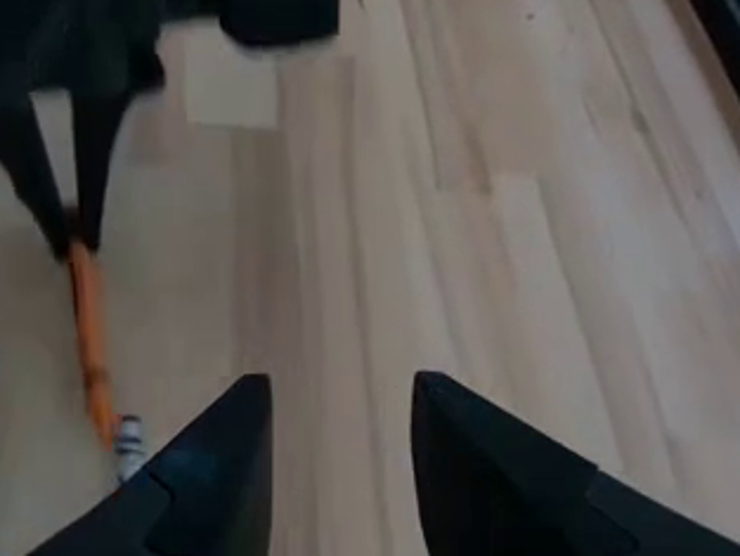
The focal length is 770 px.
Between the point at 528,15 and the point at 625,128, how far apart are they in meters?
0.085

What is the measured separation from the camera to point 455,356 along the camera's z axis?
30.1 centimetres

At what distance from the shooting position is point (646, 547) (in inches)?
2.48

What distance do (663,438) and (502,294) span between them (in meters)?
0.080

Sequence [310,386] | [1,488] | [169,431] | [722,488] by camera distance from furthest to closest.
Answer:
[722,488] > [310,386] > [169,431] > [1,488]

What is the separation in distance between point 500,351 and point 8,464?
0.606 ft

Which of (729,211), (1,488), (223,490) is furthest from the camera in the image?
(729,211)

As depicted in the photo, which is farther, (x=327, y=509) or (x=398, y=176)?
(x=398, y=176)

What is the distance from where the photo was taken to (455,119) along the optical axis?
37.1 centimetres

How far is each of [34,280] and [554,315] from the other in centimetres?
20.6

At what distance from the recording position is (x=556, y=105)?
1.294 feet

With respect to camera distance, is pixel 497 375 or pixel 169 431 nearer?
pixel 169 431

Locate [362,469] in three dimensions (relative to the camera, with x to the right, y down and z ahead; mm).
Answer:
(-3, 66, 267)

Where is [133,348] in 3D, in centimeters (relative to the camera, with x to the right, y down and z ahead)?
(-8.5, 2.6, 26.7)

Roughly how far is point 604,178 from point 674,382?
103 mm

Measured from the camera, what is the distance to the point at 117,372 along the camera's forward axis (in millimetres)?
261

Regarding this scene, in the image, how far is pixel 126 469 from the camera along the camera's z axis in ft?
0.786

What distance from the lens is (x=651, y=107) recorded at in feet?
1.352

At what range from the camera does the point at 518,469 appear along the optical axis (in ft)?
0.252

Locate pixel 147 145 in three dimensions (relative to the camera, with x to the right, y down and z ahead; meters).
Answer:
(-0.095, -0.056, 0.316)

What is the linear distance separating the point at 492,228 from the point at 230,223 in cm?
11.4

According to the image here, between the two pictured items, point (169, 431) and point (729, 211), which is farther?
point (729, 211)

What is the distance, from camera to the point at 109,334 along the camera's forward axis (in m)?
0.267
